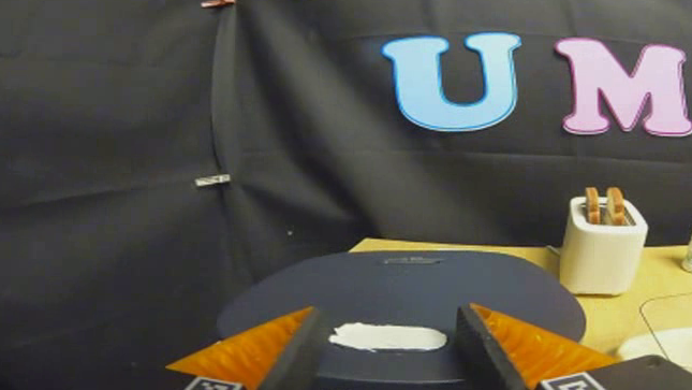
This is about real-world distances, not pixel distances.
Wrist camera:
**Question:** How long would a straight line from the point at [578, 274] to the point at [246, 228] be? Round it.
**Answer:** 37 inches.

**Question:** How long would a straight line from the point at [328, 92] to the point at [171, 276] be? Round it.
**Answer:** 28 inches.

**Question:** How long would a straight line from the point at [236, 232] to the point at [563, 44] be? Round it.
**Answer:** 44 inches.

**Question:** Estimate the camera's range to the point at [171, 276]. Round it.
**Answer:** 34 inches.

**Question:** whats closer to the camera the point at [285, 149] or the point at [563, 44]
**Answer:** The point at [563, 44].

